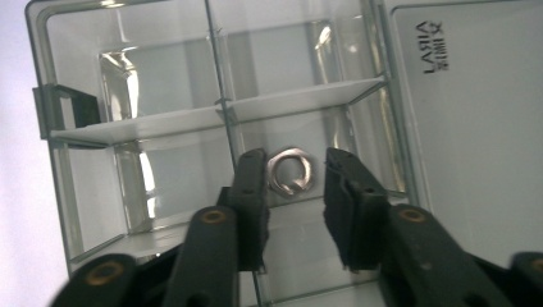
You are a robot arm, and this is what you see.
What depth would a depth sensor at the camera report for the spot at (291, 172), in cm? Approximately 14.7 cm
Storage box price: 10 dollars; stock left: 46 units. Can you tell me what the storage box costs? 10 dollars
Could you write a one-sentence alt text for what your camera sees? Dark gripper fingers reach over a clear, divided plastic box with a small metal ring between their tips.
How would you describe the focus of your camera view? Soft and slightly blurry
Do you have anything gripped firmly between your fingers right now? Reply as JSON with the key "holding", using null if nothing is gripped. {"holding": null}
